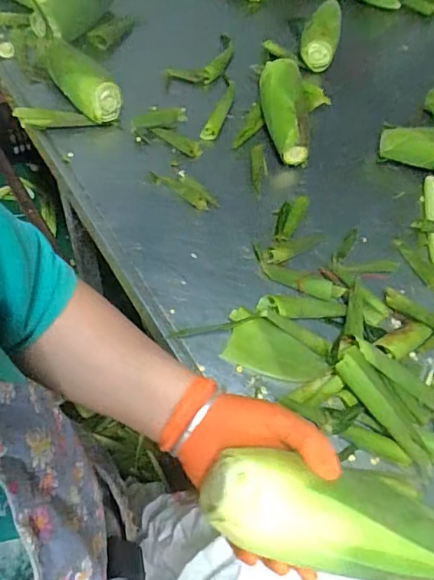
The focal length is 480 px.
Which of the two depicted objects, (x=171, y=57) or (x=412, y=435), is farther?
(x=171, y=57)

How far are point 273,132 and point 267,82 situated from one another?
117 millimetres

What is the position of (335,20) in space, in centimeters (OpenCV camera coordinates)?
(22.4, -50.9, 91.0)

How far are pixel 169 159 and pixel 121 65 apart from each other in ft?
1.596

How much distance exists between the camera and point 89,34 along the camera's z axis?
40.73 inches

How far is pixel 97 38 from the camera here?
1047 millimetres

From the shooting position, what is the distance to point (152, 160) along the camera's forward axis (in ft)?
2.595

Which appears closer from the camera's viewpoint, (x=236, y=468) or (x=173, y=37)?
(x=236, y=468)

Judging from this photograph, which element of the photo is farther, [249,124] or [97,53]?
[97,53]

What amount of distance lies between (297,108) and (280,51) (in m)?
0.223

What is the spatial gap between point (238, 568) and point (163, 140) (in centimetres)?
62.1

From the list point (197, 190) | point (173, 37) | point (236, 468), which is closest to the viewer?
point (236, 468)

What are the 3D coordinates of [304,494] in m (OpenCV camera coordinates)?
(0.059, 0.138, 0.326)

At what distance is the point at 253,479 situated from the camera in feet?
1.072

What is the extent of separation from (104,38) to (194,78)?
326 millimetres

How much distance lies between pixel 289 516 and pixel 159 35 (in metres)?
1.095

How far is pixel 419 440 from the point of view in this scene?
74.3 centimetres

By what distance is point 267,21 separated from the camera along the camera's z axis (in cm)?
110.6

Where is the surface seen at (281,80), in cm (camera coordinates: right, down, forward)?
(11.0, -36.2, 82.9)

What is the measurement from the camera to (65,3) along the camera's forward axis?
0.955 metres

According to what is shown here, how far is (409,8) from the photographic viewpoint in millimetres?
1096

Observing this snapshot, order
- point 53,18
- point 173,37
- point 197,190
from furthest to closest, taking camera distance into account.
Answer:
point 173,37 > point 53,18 > point 197,190

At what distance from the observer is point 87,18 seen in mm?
989
